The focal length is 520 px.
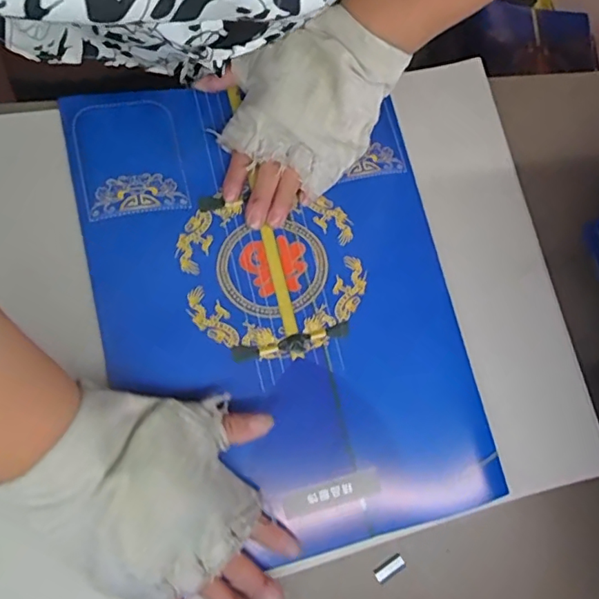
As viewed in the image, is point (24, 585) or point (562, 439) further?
point (562, 439)

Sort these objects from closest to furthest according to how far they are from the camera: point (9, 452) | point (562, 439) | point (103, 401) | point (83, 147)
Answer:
point (9, 452) < point (103, 401) < point (83, 147) < point (562, 439)

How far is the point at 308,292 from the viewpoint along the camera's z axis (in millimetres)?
428

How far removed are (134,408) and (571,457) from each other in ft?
1.191

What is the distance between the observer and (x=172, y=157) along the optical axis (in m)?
0.428

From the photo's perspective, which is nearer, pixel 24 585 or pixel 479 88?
pixel 24 585

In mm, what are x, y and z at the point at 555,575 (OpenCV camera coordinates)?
(229, 246, 467)

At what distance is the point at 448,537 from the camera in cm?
49.4

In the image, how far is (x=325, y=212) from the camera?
44.6cm

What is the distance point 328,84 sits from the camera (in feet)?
1.382

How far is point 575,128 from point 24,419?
0.550 meters

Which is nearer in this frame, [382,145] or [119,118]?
[119,118]

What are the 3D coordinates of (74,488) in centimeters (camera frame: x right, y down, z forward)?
(-13.1, 11.0, 30.3)

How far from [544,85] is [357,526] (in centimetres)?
46.0

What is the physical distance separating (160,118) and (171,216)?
0.085 meters

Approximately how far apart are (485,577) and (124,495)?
33.9 cm

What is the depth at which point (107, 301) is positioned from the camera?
1.300ft

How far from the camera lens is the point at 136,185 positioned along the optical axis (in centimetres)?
41.6

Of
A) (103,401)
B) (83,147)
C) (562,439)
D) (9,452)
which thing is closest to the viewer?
(9,452)

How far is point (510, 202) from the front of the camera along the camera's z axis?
1.629ft

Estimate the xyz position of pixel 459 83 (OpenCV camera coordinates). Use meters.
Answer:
(0.153, -0.206, 0.500)

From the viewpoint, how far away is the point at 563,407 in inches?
18.50

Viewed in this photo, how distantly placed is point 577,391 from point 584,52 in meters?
1.046
